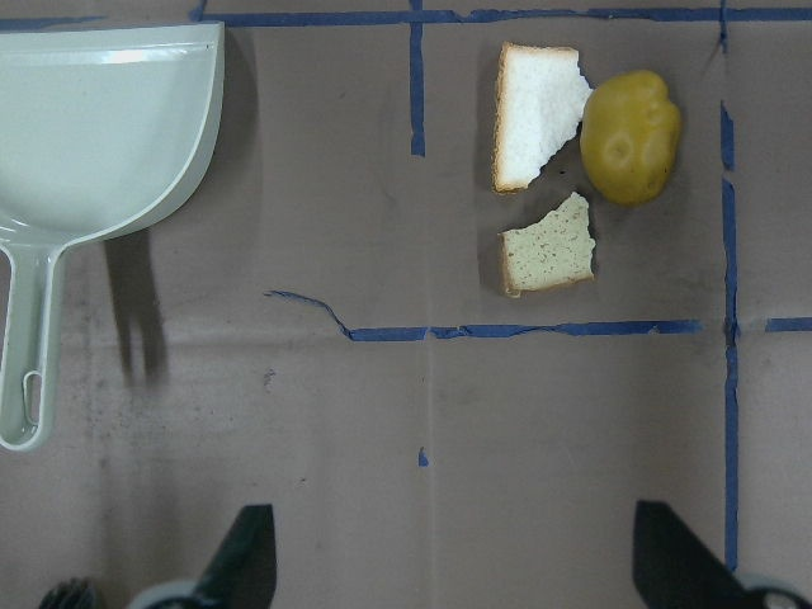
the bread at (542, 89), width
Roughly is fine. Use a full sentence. The physical width of the bread at (542, 89) comes out to 61 mm.
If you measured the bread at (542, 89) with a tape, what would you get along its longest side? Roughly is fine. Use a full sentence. Measured along its longest side, the bread at (542, 89) is about 90 mm.
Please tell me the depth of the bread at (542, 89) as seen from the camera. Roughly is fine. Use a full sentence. The bread at (542, 89) lies at roughly 429 mm from the camera.
